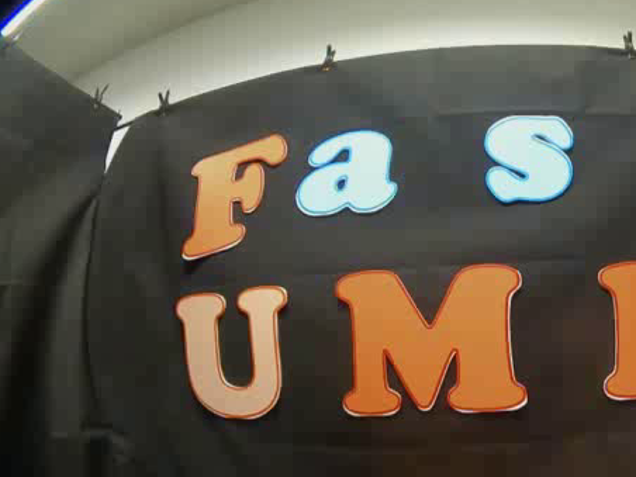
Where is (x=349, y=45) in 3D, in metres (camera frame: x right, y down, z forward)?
(0.014, -0.695, 1.370)

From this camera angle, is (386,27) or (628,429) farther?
(386,27)

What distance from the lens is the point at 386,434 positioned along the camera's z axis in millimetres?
841

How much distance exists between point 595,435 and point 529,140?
788 millimetres

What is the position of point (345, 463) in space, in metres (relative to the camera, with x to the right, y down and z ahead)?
(0.021, 0.513, 0.853)

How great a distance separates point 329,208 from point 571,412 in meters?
0.735

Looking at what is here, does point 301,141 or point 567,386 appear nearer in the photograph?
point 567,386

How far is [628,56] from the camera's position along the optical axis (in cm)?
103.8

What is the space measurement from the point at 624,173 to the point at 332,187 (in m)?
0.676

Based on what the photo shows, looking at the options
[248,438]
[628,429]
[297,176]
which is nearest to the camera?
[628,429]

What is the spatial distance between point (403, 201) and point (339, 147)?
0.253 metres

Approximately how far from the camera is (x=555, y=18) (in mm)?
1219

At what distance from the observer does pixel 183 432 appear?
1.039 metres

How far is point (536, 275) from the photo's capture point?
85.6cm

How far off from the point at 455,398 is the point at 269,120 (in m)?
0.956

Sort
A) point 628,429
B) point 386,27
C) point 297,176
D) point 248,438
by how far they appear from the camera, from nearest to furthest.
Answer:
point 628,429
point 248,438
point 297,176
point 386,27

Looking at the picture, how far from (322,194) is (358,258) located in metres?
0.209

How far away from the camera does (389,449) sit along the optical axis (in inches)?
32.62

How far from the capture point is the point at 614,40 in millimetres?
1128

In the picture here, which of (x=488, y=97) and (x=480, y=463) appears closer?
(x=480, y=463)

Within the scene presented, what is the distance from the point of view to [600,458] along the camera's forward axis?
2.203 ft

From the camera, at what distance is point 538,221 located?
0.903 metres

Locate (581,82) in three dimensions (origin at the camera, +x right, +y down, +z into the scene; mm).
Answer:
(620, -519, 1038)
